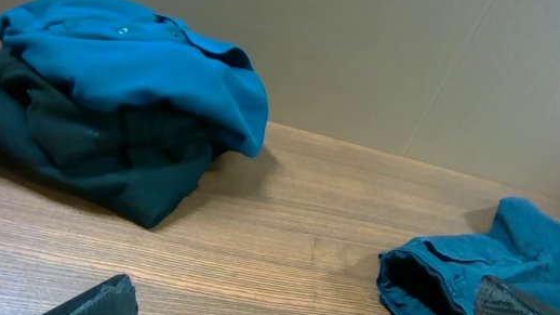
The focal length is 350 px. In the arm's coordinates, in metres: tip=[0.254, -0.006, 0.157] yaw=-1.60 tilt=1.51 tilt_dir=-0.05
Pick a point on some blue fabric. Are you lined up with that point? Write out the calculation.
Blue fabric: pixel (119, 53)
Spot straight below the gripper: below the image
Offset right in the image ~ -0.170 m
Offset up in the image ~ 0.264 m
Image right, in the arm's axes = (cos(yaw), sin(yaw)) = (cos(-1.60), sin(-1.60)) = (-0.029, -1.000)
Image up, in the arm's axes = (-sin(yaw), cos(yaw)) = (1.000, -0.029)
Move = offset right * image right + offset up * image up = -0.170 * (-0.029, -1.000) + 0.264 * (1.000, -0.029) = (0.269, 0.162) m
Target = tip + move = (0.254, -0.006) + (0.269, 0.162) = (0.523, 0.156) m
Length of the move = sqrt(0.269**2 + 0.162**2) = 0.314 m
Lined up (within 0.02 m)? 0.314 >= 0.02, so no
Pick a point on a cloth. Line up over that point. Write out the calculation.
Cloth: pixel (436, 299)
Spot straight below the gripper: below the image
Offset right in the image ~ 0.179 m
Offset up in the image ~ 0.167 m
Image right, in the arm's axes = (cos(yaw), sin(yaw)) = (cos(-1.60), sin(-1.60)) = (-0.029, -1.000)
Image up, in the arm's axes = (-sin(yaw), cos(yaw)) = (1.000, -0.029)
Move = offset right * image right + offset up * image up = 0.179 * (-0.029, -1.000) + 0.167 * (1.000, -0.029) = (0.162, -0.184) m
Target = tip + move = (0.254, -0.006) + (0.162, -0.184) = (0.416, -0.190) m
Length of the move = sqrt(0.162**2 + (-0.184)**2) = 0.245 m
Already lined up (within 0.02 m)? 0.245 >= 0.02, so no
